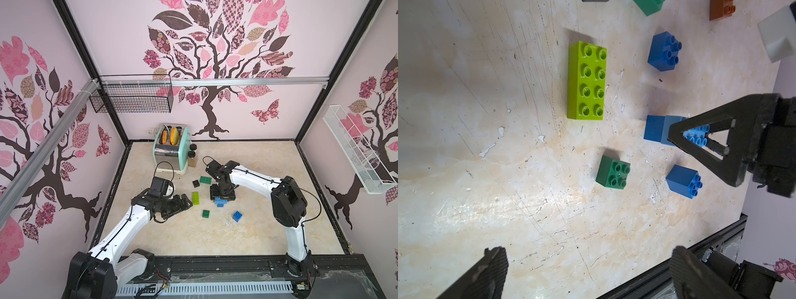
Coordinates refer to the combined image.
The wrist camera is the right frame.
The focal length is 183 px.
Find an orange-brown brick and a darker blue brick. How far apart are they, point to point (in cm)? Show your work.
Orange-brown brick: pixel (722, 8), depth: about 27.7 cm
Darker blue brick: pixel (653, 130), depth: about 24.4 cm
Offset in the image plane: about 21.3 cm
Depth offset = 27.7 - 24.4 = 3.3 cm
Straight-line distance = sqrt(offset in the image plane^2 + depth offset^2) = sqrt(21.3^2 + 3.3^2) = 21.6 cm
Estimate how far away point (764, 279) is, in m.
0.357
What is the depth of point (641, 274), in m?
0.335
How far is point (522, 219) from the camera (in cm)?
18.1
